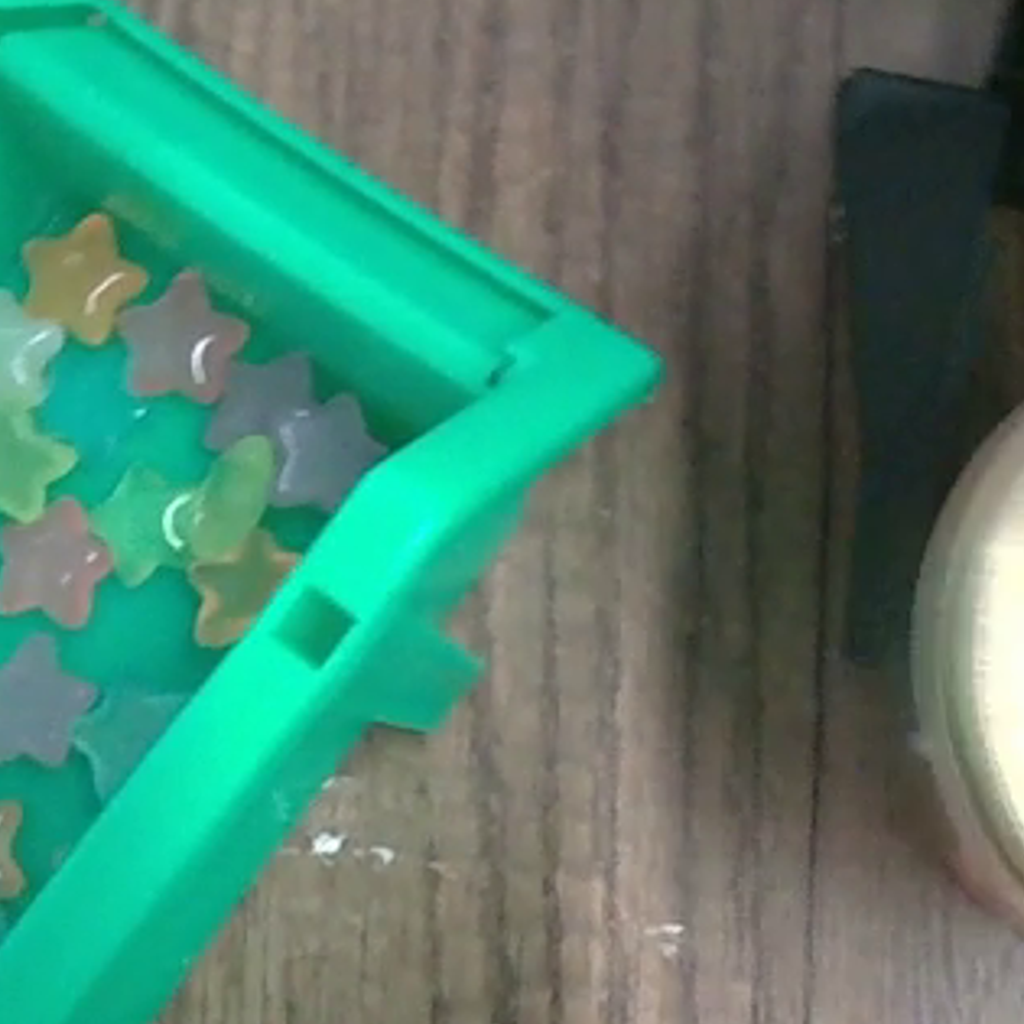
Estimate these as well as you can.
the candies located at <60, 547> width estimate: 1.9 centimeters.
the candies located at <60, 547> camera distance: 21.3 centimeters.
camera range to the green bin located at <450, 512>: 13.5 centimeters.
